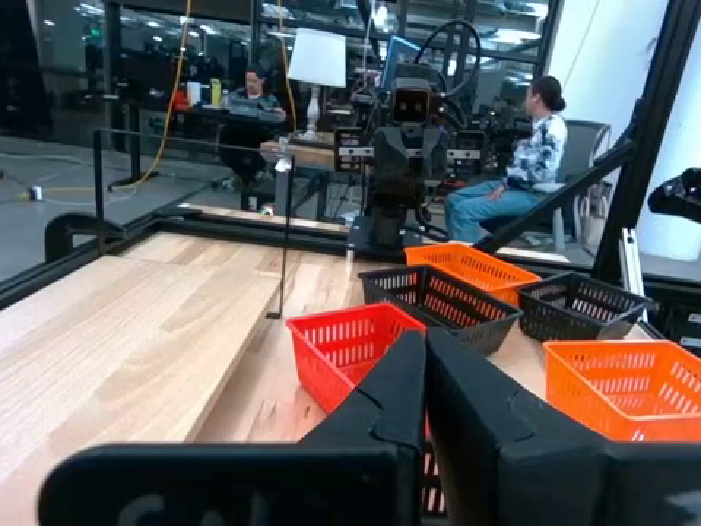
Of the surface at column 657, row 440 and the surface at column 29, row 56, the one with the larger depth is the surface at column 29, row 56.
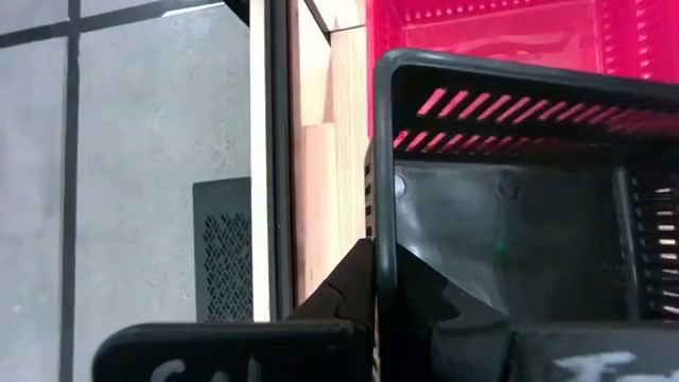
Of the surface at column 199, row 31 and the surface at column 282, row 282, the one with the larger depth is the surface at column 199, row 31.
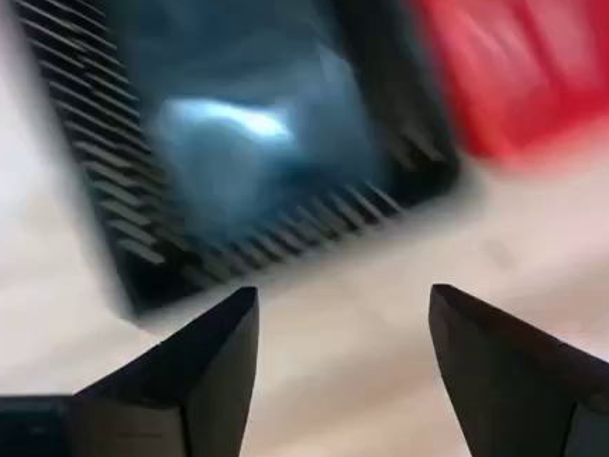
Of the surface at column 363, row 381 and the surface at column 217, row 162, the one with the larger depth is the surface at column 363, row 381.
